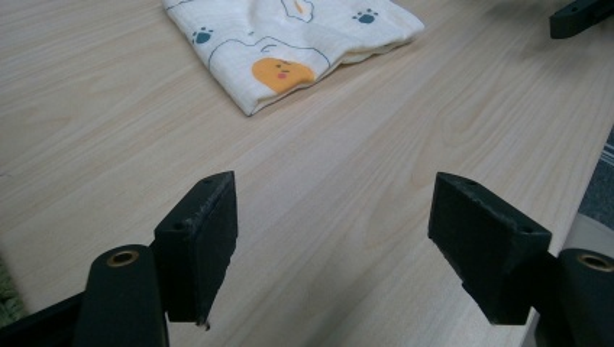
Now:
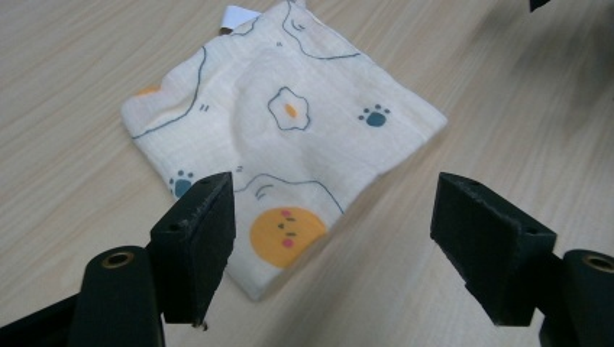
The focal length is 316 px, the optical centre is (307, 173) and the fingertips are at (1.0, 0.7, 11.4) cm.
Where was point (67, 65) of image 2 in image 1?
out of view
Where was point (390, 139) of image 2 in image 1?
[375, 30]
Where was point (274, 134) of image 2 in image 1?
[283, 19]
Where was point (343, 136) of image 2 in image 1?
[339, 27]
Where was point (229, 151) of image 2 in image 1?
[245, 24]
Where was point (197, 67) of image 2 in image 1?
out of view
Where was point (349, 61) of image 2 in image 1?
out of view
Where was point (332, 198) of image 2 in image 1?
[323, 56]
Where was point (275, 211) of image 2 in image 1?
[275, 59]
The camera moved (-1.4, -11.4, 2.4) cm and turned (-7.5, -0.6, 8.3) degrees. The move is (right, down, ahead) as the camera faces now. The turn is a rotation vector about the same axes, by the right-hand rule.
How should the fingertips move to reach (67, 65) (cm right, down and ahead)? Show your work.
Match in image 1: out of view, so can't triangulate
Depth by eye ≈ 23.1 cm
Right of the camera ≈ -17.8 cm
Down from the camera ≈ -8.0 cm
From the fingertips = (right, down, depth) - fingertips = (-17.8, -8.0, 23.1) - (1.0, 0.7, 11.4) = (-18.8, -8.7, 11.7) cm
Would the fingertips close on that exact spot? no
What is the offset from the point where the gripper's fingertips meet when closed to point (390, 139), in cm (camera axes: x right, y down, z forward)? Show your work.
Match in image 1: (375, 30)
Lens distortion: small
Corrected for the turn = (375, 30) rotated by (7.5, 0.6, -8.3) degrees = (358, -33)
Disparity in y = -33 - 139 = -172 px
Pixels from centre = -33 - 173 = -206 px
Depth = (focal length * move down - pixels from centre * move ahead) / disparity = (316 * (-11.4) - (-206) * 2.4) / (-172) = (-3602.4 - (-494.4)) / (-172) = -3108 / (-172) = 18.1 cm
Right of the camera = (x - centre x) * depth / focal length = (390 - 307) * 18.1 / 316 = 4.8 cm
Down from the camera = (y - centre y) * depth / focal length = (139 - 173) * 18.1 / 316 = -1.9 cm
From the fingertips = (right, down, depth) - fingertips = (4.8, -1.9, 18.1) - (1.0, 0.7, 11.4) = (3.8, -2.6, 6.7) cm
Would the fingertips close on that exact spot? no
